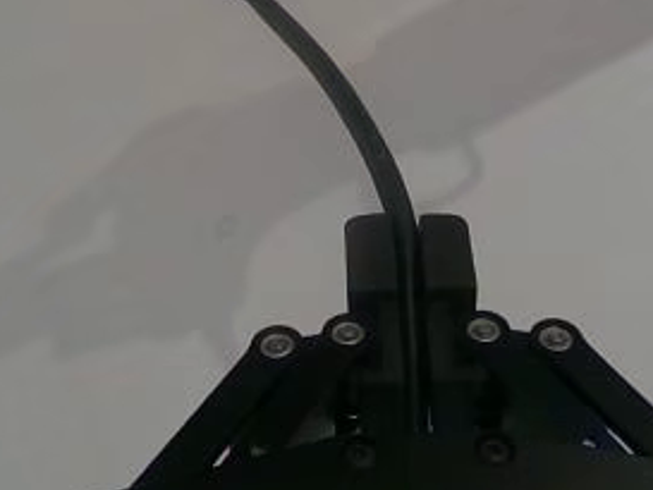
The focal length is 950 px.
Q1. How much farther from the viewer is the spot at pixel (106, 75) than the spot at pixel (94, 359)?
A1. 4 inches

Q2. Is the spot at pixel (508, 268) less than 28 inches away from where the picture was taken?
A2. yes

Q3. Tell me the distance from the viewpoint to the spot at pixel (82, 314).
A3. 15 inches

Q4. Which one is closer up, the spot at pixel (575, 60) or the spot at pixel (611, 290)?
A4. the spot at pixel (611, 290)

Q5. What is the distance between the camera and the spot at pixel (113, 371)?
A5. 14 inches

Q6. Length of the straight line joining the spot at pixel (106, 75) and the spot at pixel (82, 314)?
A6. 6 inches

